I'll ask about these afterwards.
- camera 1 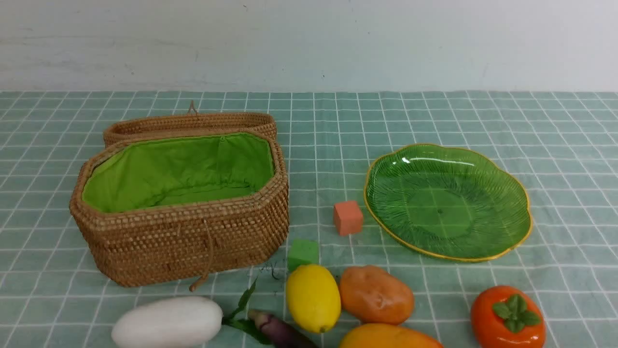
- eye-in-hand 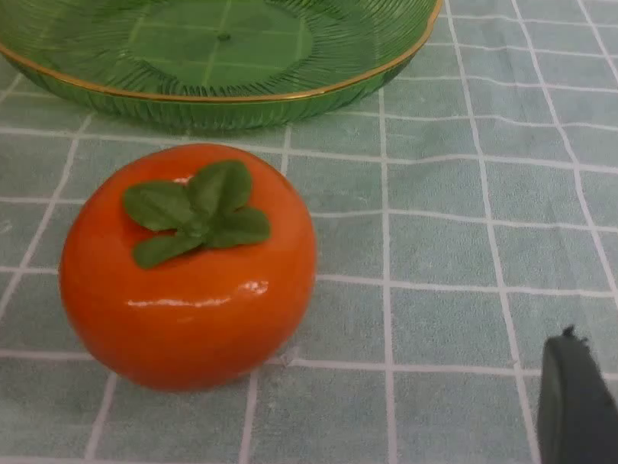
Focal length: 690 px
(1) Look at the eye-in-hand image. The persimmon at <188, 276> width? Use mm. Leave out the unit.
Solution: 81
